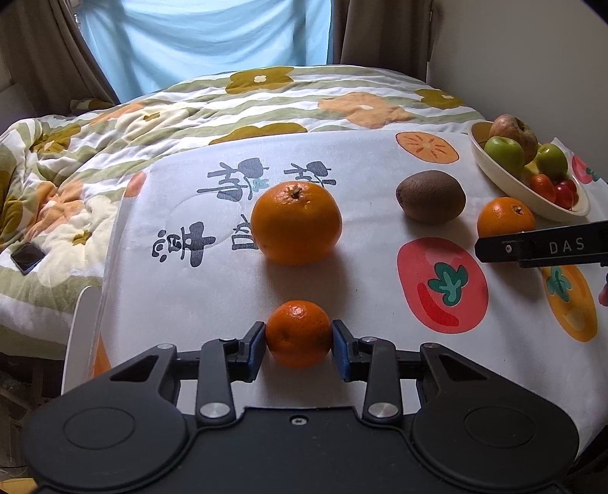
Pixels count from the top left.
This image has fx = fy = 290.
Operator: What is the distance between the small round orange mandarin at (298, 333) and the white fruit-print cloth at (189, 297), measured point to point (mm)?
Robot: About 95mm.
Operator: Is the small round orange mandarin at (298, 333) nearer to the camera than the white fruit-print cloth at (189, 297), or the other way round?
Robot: Pretty sure it's the small round orange mandarin.
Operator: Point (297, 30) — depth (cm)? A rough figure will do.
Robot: Around 121cm.
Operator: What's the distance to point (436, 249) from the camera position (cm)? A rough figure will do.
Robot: Close to 21cm.
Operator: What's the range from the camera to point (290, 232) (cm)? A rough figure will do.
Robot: The depth is 17cm.
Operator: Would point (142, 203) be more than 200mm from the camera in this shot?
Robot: Yes
